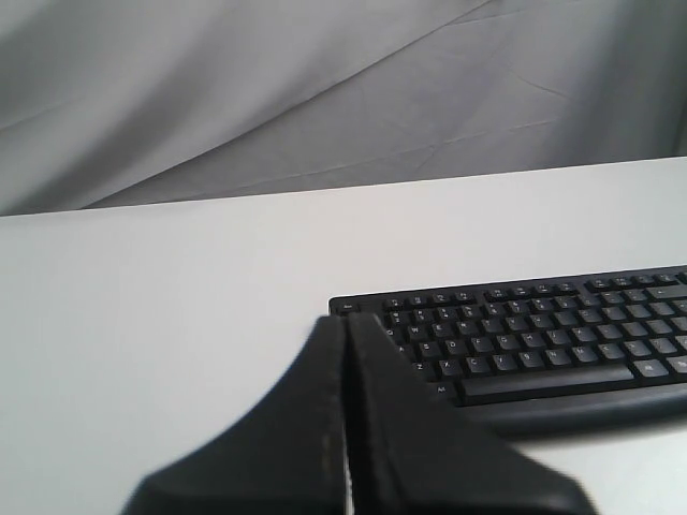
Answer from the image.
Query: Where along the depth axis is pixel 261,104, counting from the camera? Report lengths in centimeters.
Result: The depth is 89.0 centimeters.
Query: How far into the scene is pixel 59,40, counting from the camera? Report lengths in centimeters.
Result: It's about 75.5 centimeters away.
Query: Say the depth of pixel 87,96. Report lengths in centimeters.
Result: It's roughly 81.1 centimeters from the lens.
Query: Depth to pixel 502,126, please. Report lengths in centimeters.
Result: Estimated at 99.9 centimeters.
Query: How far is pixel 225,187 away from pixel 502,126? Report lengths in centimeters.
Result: Estimated: 52.9 centimeters.
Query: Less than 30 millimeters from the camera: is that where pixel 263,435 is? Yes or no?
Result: no
